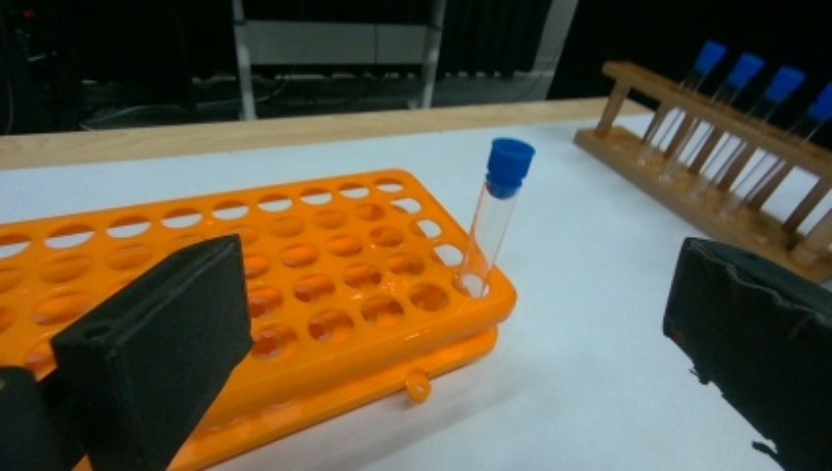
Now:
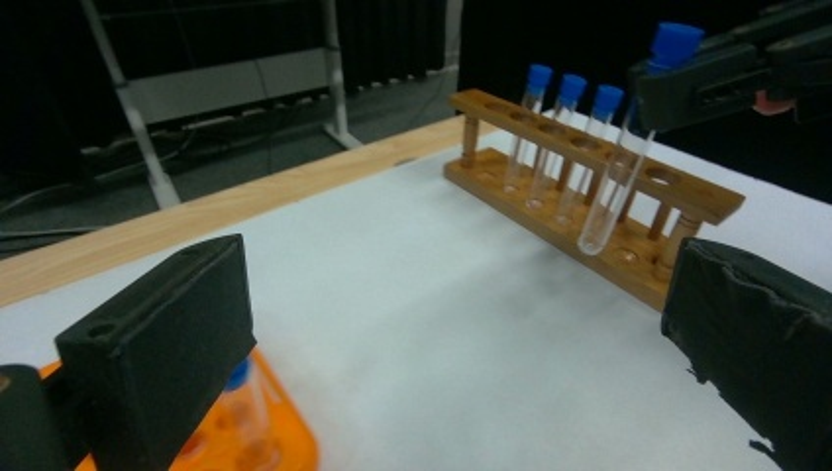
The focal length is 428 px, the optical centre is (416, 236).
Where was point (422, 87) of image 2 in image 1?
[507, 86]
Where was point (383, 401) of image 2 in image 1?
[530, 296]
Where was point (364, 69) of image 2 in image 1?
[454, 57]
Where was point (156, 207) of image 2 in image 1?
hidden
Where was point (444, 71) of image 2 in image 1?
[531, 75]
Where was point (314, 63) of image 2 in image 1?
[414, 39]
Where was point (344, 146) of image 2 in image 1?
hidden
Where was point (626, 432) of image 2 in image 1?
hidden
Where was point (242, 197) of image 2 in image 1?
[381, 121]
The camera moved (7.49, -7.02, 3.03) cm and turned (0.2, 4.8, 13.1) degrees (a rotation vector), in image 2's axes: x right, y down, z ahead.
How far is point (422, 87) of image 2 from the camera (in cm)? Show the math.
Same point in image 1: (507, 86)
Lens distortion: small
Corrected for the turn = (507, 86) rotated by (-0.2, -4.8, -13.1) degrees = (435, 77)
Disparity in x = 435 − 422 = 13 px
Pixels from centre = 435 − 416 = 19 px
Depth = (focal length × move right − pixels from centre × move ahead) / disparity = (428 × 7.49 − 19 × 3.03) / 13 = (3205.72 − 57.57) / 13 = 3148.15 / 13 = 242.2 cm
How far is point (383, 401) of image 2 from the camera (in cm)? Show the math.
Same point in image 1: (530, 296)
Lens distortion: small
Corrected for the turn = (530, 296) rotated by (-0.2, -4.8, -13.1) degrees = (503, 273)
Disparity in y = 273 − 401 = -128 px
Pixels from centre = 273 − 236 = 37 px
Depth = (focal length × move down − pixels from centre × move ahead) / disparity = (428 × (-7.02) − 37 × 3.03) / (-128) = (-3004.56 − 112.11) / (-128) = -3116.67 / (-128) = 24.3 cm
